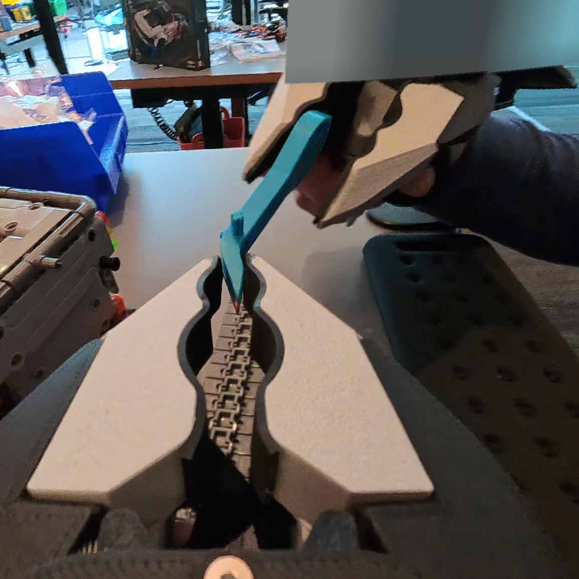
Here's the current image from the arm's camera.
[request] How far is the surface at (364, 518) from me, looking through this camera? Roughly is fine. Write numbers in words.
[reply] Six centimetres.
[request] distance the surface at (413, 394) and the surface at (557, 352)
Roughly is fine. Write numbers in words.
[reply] Twenty-one centimetres.
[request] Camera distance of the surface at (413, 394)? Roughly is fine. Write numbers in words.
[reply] Eight centimetres.
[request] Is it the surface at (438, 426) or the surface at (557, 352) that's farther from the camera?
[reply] The surface at (557, 352).
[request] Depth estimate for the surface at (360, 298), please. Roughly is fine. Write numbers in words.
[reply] Thirty-two centimetres.
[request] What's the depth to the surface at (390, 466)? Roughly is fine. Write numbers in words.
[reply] Seven centimetres.
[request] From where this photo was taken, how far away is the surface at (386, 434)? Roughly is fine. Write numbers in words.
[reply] Seven centimetres.
